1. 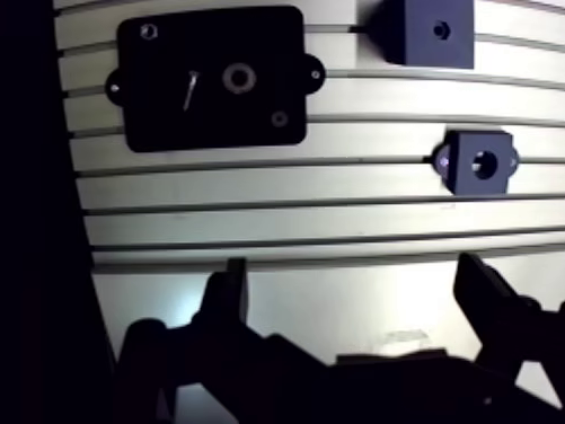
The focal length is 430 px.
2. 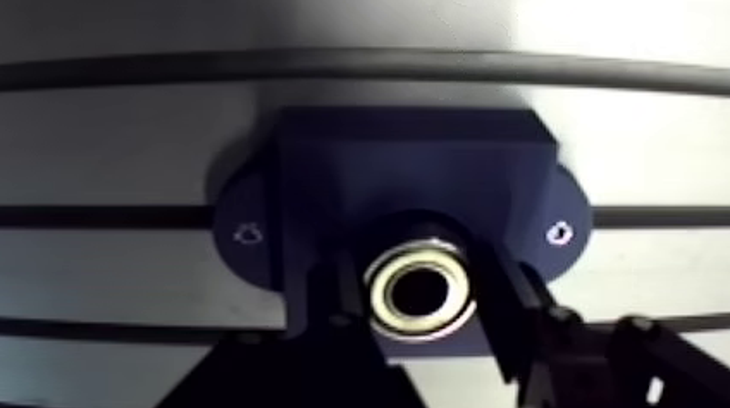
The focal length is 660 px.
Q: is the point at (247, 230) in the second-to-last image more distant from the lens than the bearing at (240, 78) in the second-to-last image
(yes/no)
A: yes
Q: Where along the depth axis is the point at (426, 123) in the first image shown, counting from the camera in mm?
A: ~477 millimetres
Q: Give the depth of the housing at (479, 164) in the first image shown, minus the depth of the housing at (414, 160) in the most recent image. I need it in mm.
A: 316 millimetres
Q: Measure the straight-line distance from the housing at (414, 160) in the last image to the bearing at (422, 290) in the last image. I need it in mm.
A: ~37 millimetres
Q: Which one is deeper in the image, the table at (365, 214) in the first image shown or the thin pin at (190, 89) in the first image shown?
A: the table
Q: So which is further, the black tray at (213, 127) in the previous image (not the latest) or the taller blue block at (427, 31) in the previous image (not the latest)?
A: the black tray
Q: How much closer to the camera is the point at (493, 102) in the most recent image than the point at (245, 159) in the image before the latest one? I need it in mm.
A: 298 millimetres
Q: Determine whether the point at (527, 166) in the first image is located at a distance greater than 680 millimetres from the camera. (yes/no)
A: no
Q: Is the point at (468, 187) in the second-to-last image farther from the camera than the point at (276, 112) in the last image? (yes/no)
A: yes
